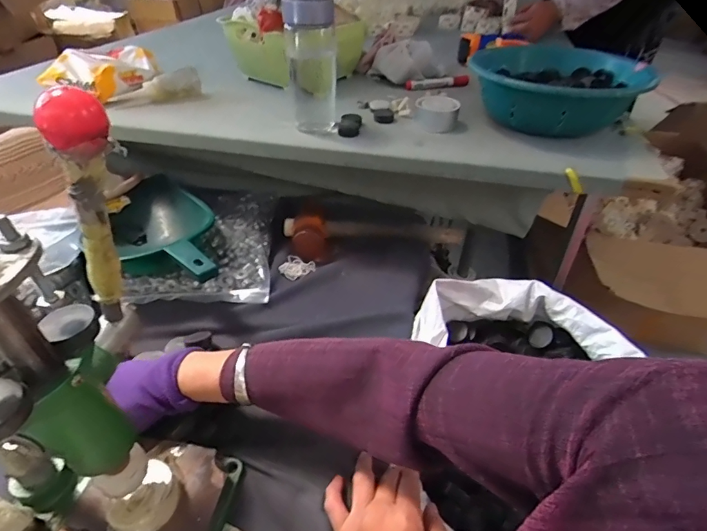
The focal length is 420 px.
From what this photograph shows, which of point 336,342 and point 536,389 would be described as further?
point 336,342

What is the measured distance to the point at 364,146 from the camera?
0.593 m

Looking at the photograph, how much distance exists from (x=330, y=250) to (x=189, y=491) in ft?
1.276

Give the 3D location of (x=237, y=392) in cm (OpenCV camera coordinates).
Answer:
(-11.2, 12.2, 40.3)

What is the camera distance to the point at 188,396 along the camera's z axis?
41.3cm

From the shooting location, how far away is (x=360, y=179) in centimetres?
66.7

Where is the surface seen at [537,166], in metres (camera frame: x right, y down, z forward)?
(0.239, -0.129, 0.535)

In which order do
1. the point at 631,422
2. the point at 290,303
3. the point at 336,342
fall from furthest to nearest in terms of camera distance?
the point at 290,303 → the point at 336,342 → the point at 631,422

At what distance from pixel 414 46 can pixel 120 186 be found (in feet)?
1.912

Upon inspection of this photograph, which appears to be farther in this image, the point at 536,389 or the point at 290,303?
the point at 290,303

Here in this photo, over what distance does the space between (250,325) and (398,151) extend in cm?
31.6

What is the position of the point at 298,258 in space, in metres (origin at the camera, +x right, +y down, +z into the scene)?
(-0.089, -0.011, 0.673)

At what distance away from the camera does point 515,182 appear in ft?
1.821

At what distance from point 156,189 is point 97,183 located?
0.502 meters

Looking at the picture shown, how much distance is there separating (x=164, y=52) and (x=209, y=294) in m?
1.539

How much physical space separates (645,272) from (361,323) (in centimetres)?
65.8

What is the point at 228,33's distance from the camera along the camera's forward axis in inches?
31.06

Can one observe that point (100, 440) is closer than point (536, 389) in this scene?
No

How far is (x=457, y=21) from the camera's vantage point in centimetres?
129.4

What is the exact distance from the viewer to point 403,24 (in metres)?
1.210

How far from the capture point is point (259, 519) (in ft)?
1.334

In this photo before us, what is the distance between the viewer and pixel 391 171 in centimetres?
59.4

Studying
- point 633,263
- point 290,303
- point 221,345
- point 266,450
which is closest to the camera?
point 266,450
